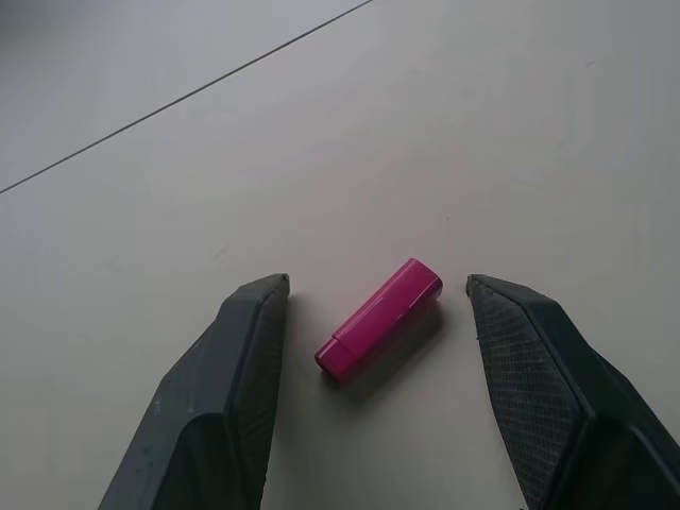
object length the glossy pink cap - 0.03 meters
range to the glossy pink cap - 0.09 meters
